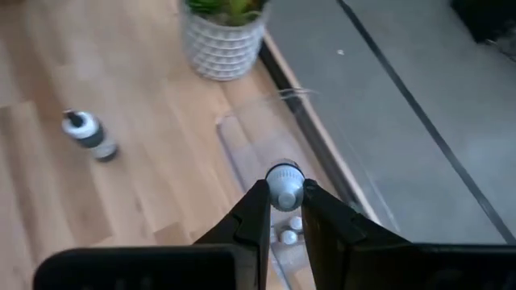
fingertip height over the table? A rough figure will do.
11 inches

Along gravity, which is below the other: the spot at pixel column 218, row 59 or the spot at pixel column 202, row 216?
The spot at pixel column 202, row 216

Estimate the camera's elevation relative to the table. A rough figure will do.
15 inches

